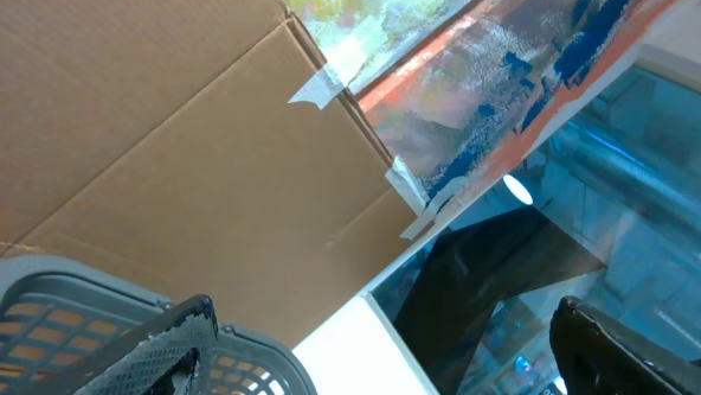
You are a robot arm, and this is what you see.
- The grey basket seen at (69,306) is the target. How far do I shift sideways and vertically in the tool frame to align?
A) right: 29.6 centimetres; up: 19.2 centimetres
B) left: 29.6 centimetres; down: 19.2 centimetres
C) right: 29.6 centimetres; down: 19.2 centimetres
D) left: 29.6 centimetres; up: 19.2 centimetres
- B
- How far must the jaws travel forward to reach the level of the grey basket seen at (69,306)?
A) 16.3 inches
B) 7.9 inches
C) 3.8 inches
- B
